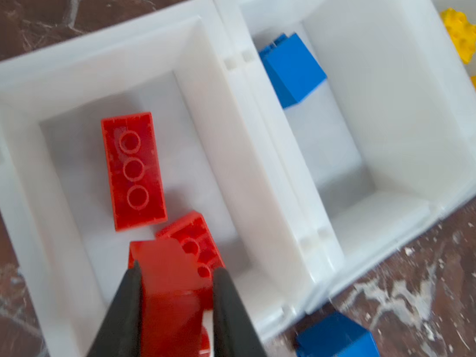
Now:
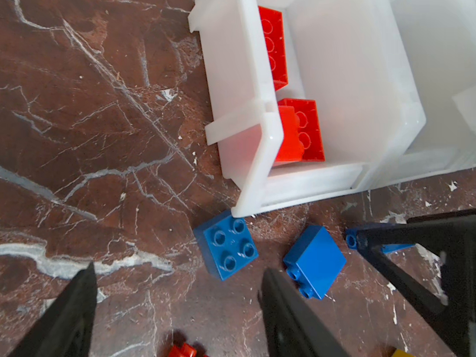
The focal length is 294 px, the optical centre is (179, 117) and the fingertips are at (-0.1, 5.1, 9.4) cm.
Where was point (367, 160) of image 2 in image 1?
[287, 298]
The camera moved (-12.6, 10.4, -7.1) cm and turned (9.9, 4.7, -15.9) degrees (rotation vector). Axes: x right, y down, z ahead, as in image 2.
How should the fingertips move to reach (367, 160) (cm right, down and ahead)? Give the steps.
Same point in image 1: (287, 298)
Lens distortion: small
With the camera's turn undone = (287, 298) rotated by (-9.9, -4.7, 15.9) degrees = (207, 395)
Disparity in y = 395 − 160 = 235 px
Pixels from centre = 395 − 117 = 278 px
Depth = (focal length × move down − pixels from centre × move ahead) ÷ disparity = (294 × 10.4 − 278 × (-7.1)) ÷ 235 = (3057.6 − (-1973.8)) ÷ 235 = 5031.4 ÷ 235 = 21.4 cm
Right of the camera ≈ 13.7 cm
Down from the camera ≈ 2.9 cm
From the fingertips = (right, down, depth) − fingertips = (13.7, 2.9, 21.4) − (-0.1, 5.1, 9.4) = (13.8, -2.2, 12.0) cm
Would closing now pinch that exact spot? no
